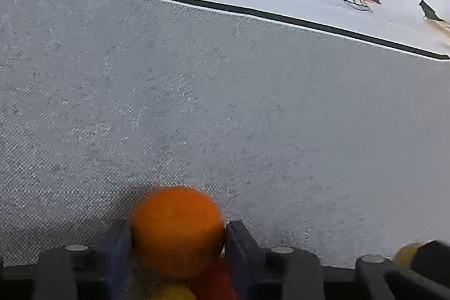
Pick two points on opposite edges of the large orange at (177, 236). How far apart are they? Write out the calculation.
True size ≈ 3.4 cm
Opposite edges: (177, 186), (177, 278)
Apparent size = 278 - 186 = 92 px
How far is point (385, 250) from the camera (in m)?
0.227
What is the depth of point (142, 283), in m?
0.165
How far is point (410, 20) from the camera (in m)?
0.358
